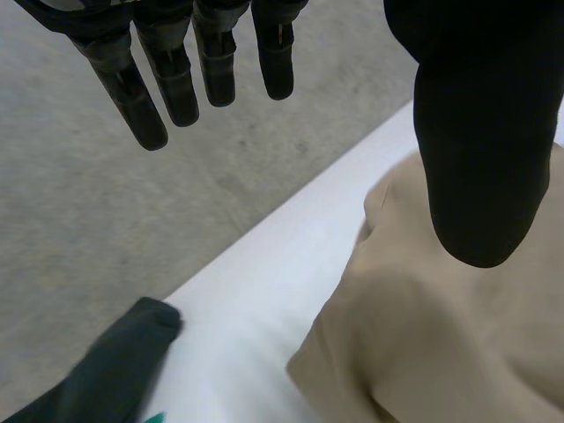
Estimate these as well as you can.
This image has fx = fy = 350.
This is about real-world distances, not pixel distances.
point (263, 278) → point (12, 152) length ... 419 mm
point (40, 257) camera depth ... 539 mm
distance from camera to point (402, 55) ... 881 mm
point (77, 241)–point (40, 257) distance ... 55 mm
camera-to-point (54, 355) distance ... 557 mm
depth at point (48, 77) ... 526 mm
